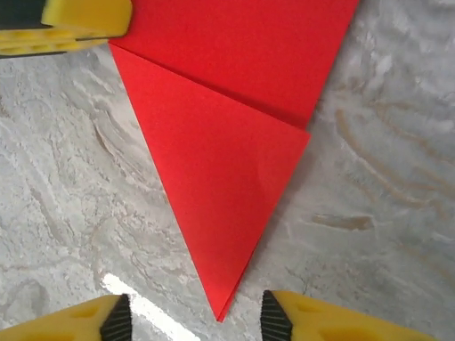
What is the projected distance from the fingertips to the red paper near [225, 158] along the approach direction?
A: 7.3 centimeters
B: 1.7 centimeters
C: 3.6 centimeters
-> A: 7.3 centimeters
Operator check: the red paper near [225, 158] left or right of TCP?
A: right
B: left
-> A: right
